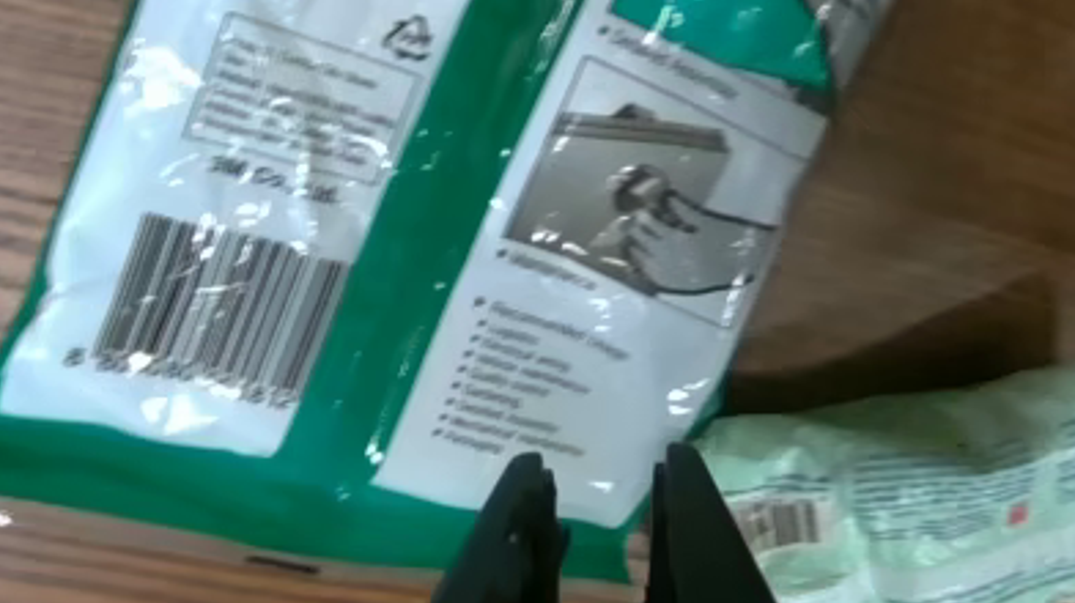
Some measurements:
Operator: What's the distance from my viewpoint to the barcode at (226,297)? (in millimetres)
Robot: 160 millimetres
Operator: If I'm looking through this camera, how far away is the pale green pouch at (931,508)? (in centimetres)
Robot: 19.7 centimetres
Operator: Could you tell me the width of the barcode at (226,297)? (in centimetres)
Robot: 3.5 centimetres
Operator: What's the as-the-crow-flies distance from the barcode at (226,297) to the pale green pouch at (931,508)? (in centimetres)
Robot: 15.4 centimetres
